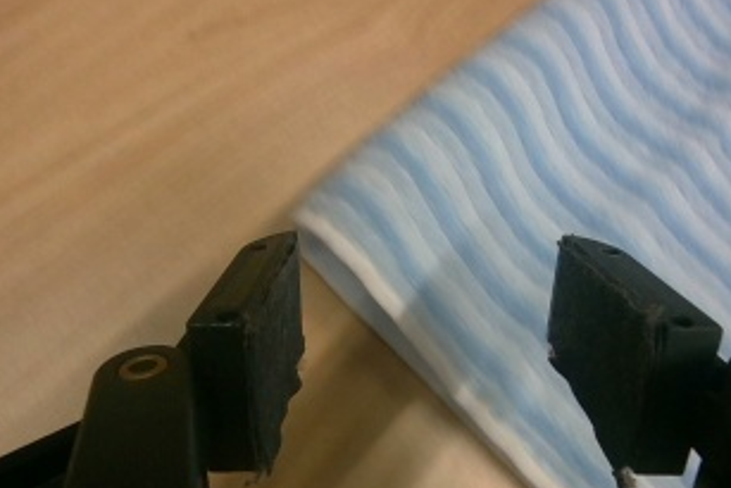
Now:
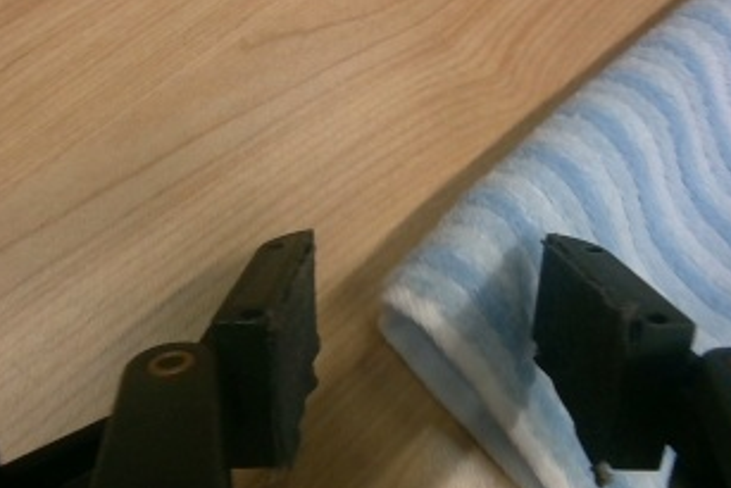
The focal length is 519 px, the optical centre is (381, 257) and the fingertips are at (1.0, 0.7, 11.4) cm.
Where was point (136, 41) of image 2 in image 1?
[102, 36]
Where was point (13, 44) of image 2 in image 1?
[2, 43]
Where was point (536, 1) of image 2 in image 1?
out of view
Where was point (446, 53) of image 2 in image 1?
[365, 33]
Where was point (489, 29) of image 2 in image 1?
[403, 11]
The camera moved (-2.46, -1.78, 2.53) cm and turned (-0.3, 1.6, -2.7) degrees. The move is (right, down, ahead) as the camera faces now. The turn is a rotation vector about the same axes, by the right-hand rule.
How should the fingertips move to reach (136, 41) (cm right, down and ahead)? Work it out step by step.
In image 1: (102, 36)
Lens distortion: small
With the camera's turn undone = (102, 36) rotated by (0.3, -1.6, 2.7) degrees = (93, 16)
Parallax in x = 93 - 136 = -43 px
Pixels from centre = 93 - 381 = -288 px
Depth = (focal length * move right - pixels from centre * move ahead) / parallax = (519 * (-2.46) - (-288) * 2.53) / (-43) = (-1276.74 - (-728.64)) / (-43) = -548.1 / (-43) = 12.7 cm
Right of the camera = (x - centre x) * depth / focal length = (136 - 381) * 12.7 / 519 = -6.0 cm
Down from the camera = (y - centre y) * depth / focal length = (41 - 257) * 12.7 / 519 = -5.3 cm
Offset = (right, down, depth) - fingertips = (-6.0, -5.3, 12.7) - (1.0, 0.7, 11.4) = (-7.0, -6.0, 1.3) cm
Would closing now pinch that exact spot? no
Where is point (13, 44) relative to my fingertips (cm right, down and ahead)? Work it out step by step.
In image 1: (2, 43)
Lens distortion: small
With the camera's turn undone = (2, 43) rotated by (0.3, -1.6, 2.7) degrees = (-11, 17)
Parallax in y = 17 - 44 = -27 px
Pixels from centre = 17 - 257 = -240 px
Depth = (focal length * move down - pixels from centre * move ahead) / parallax = (519 * (-1.78) - (-240) * 2.53) / (-27) = (-923.82 - (-607.2)) / (-27) = -316.62 / (-27) = 11.7 cm
Right of the camera = (x - centre x) * depth / focal length = (13 - 381) * 11.7 / 519 = -8.3 cm
Down from the camera = (y - centre y) * depth / focal length = (44 - 257) * 11.7 / 519 = -4.8 cm
Offset = (right, down, depth) - fingertips = (-8.3, -4.8, 11.7) - (1.0, 0.7, 11.4) = (-9.3, -5.5, 0.3) cm
Would closing now pinch that exact spot? no
